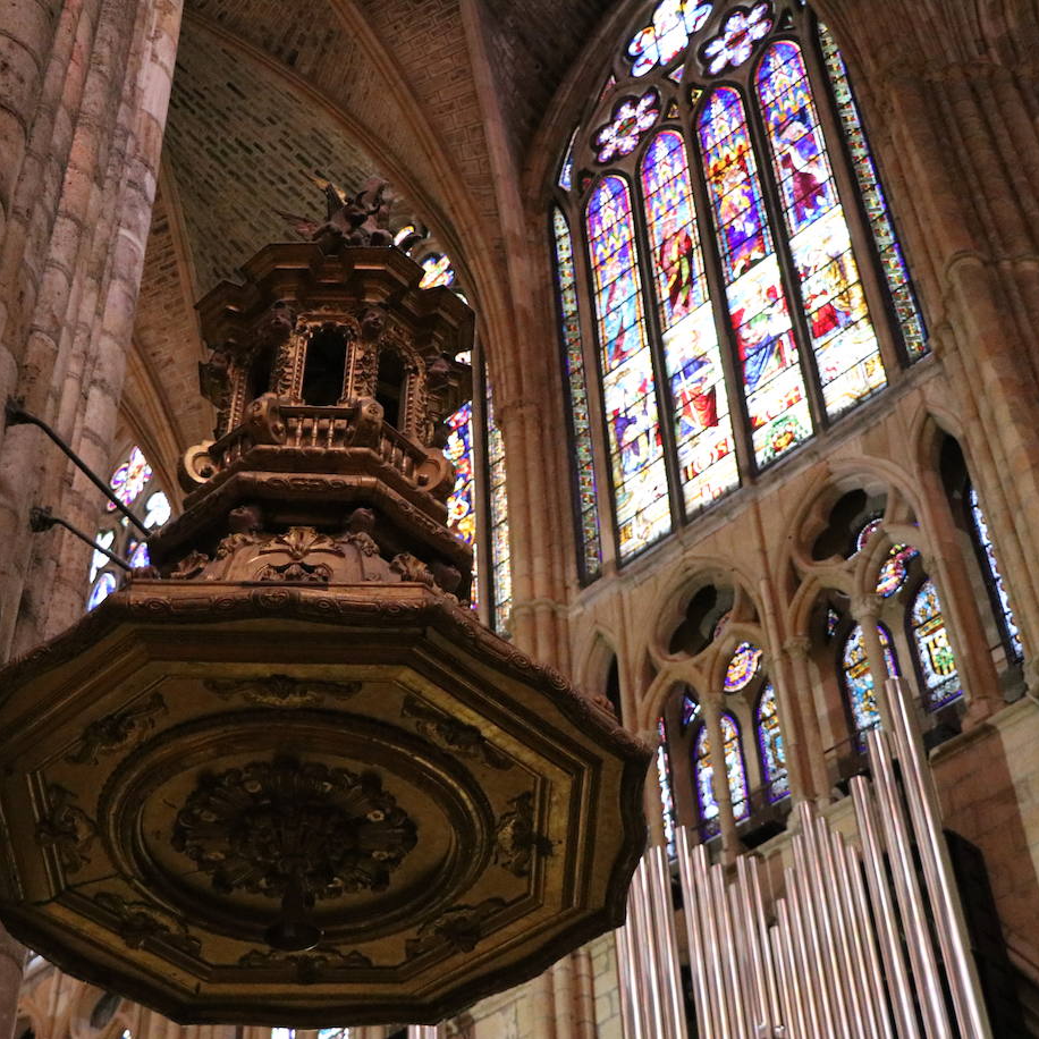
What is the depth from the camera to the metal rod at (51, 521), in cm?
580.7
